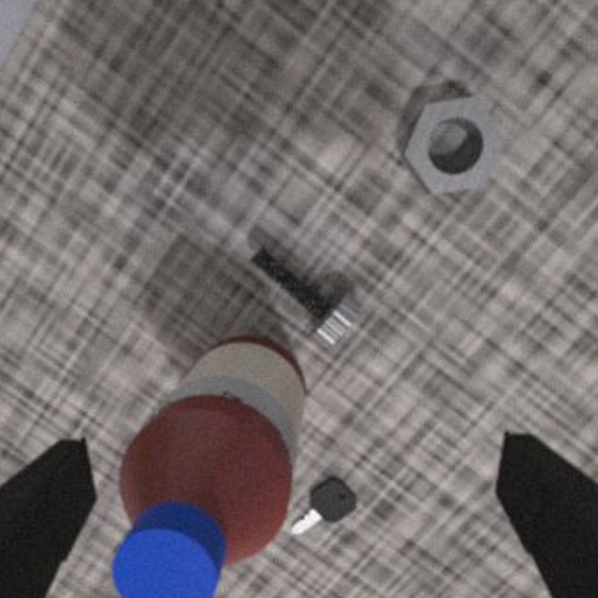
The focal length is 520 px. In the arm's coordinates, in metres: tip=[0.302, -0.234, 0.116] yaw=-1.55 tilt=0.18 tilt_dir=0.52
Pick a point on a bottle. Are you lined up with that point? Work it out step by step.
Bottle: pixel (209, 477)
Where the gripper would land: (319, 315)
Offset right in the image ≈ -0.032 m
Offset up in the image ≈ -0.029 m
Image right, in the arm's axes = (cos(yaw), sin(yaw)) = (cos(-1.55), sin(-1.55)) = (0.021, -1.000)
Image up, in the arm's axes = (-sin(yaw), cos(yaw)) = (1.000, 0.021)
Move = offset right × image right + offset up × image up = -0.032 × (0.021, -1.000) + (-0.029) × (1.000, 0.021) = (-0.030, 0.031) m
Target = tip + move = (0.302, -0.234) + (-0.030, 0.031) = (0.272, -0.203) m
Distance to move = √((-0.030)² + 0.031²) = 0.043 m
Lined up (within 0.02 m)? 0.043 ≥ 0.02, so no
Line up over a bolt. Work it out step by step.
Bolt: pixel (311, 300)
Where the gripper would land: (319, 315)
Offset right in the image ≈ -0.005 m
Offset up in the image ≈ 0.007 m
Image right, in the arm's axes = (cos(yaw), sin(yaw)) = (cos(-1.55), sin(-1.55)) = (0.021, -1.000)
Image up, in the arm's axes = (-sin(yaw), cos(yaw)) = (1.000, 0.021)
Move = offset right × image right + offset up × image up = -0.005 × (0.021, -1.000) + 0.007 × (1.000, 0.021) = (0.007, 0.005) m
Target = tip + move = (0.302, -0.234) + (0.007, 0.005) = (0.309, -0.229) m
Distance to move = √(0.007² + 0.005²) = 0.009 m
Already lined up (within 0.02 m)? 0.009 < 0.02, so yes
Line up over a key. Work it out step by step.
Key: pixel (327, 505)
Where the gripper would land: (319, 315)
Offset right in the image ≈ 0.004 m
Offset up in the image ≈ -0.113 m
Image right, in the arm's axes = (cos(yaw), sin(yaw)) = (cos(-1.55), sin(-1.55)) = (0.021, -1.000)
Image up, in the arm's axes = (-sin(yaw), cos(yaw)) = (1.000, 0.021)
Move = offset right × image right + offset up × image up = 0.004 × (0.021, -1.000) + (-0.113) × (1.000, 0.021) = (-0.113, -0.006) m
Target = tip + move = (0.302, -0.234) + (-0.113, -0.006) = (0.189, -0.240) m
Distance to move = √((-0.113)² + (-0.006)²) = 0.113 m
Already lined up (within 0.02 m)? 0.113 ≥ 0.02, so no
